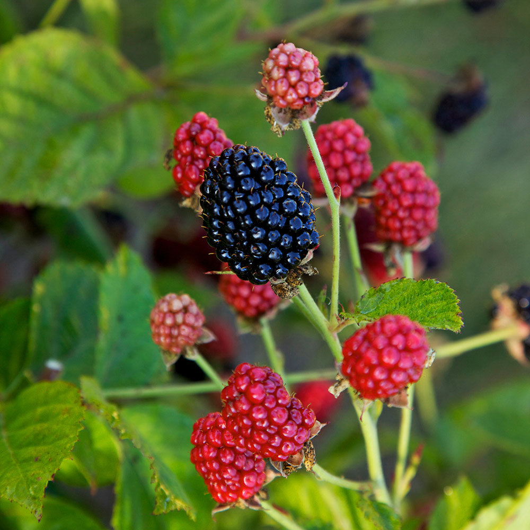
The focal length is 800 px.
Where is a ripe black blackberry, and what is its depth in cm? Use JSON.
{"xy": [256, 214], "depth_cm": 13.3}
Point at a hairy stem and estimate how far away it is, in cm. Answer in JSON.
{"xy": [333, 220], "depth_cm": 13.4}
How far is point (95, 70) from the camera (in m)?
0.216
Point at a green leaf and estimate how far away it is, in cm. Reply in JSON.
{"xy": [126, 324], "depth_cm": 18.5}
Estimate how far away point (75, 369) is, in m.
0.195
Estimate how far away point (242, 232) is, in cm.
13.3
